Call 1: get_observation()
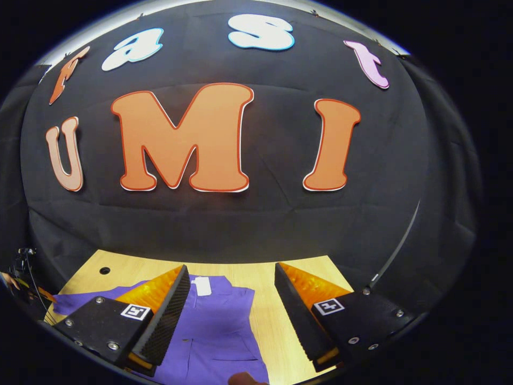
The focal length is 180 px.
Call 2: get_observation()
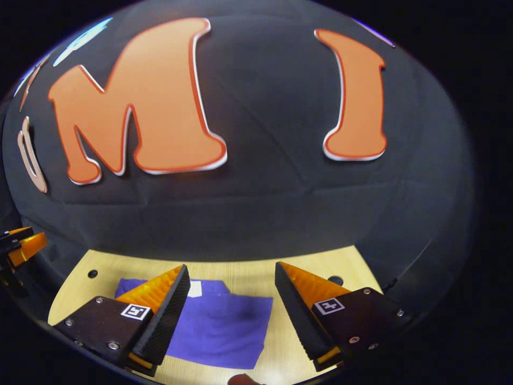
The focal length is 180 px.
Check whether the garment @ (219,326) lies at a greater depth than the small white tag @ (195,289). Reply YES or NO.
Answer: NO
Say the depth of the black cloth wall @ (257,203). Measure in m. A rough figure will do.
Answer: 0.33 m
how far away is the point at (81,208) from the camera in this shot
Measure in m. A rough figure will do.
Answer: 0.27 m
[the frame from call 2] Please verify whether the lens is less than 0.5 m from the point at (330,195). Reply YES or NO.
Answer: YES
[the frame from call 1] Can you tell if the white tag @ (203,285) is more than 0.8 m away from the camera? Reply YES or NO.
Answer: NO
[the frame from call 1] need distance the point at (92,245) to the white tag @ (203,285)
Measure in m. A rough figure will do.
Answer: 0.57 m
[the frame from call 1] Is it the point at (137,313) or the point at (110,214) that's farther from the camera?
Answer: The point at (110,214)
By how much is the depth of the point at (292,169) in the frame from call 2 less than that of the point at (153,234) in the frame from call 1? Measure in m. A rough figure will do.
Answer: 0.21 m
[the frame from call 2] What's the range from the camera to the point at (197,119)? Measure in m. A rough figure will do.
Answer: 0.21 m
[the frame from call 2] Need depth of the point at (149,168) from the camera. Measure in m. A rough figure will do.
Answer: 0.25 m
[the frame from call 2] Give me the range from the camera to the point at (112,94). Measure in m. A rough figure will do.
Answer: 0.15 m
